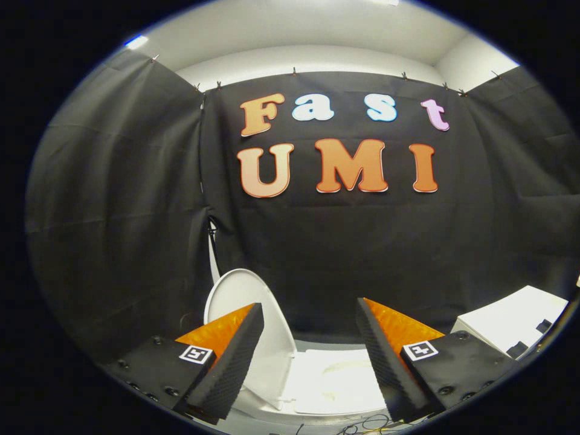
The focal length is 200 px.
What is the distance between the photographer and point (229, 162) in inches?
47.08

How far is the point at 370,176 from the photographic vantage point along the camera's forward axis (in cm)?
99.2

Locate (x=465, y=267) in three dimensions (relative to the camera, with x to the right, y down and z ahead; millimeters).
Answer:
(1212, 407, 889)

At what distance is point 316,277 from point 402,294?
0.612 m

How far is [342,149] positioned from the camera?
100.5 cm

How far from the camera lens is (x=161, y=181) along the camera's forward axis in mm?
889

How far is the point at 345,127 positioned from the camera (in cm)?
98.1

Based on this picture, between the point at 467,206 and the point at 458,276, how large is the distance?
0.570m

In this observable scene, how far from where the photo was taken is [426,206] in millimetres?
937

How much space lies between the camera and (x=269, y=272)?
1.255m

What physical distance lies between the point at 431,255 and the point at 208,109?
1890 millimetres

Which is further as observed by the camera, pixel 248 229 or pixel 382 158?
pixel 248 229

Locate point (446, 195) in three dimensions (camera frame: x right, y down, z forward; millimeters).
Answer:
(937, -162, 890)

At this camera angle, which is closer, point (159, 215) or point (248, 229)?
point (159, 215)

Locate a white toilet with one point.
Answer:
[329,380]

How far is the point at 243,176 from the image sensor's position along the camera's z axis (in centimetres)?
116.7

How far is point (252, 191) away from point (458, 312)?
192.5 cm
